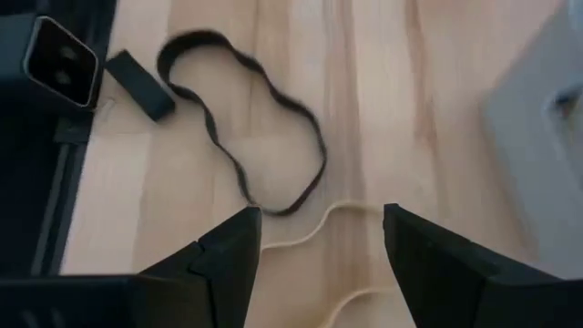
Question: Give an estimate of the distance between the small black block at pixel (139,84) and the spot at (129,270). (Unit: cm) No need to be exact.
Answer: 12 centimetres.

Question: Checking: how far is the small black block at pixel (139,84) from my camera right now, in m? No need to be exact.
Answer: 0.20 metres.

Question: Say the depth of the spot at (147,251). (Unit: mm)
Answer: 179 millimetres.

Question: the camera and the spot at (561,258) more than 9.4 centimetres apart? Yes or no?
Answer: Yes.

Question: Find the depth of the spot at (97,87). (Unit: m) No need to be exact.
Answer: 0.21 metres.

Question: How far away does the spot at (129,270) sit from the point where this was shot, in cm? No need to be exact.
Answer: 18 centimetres.

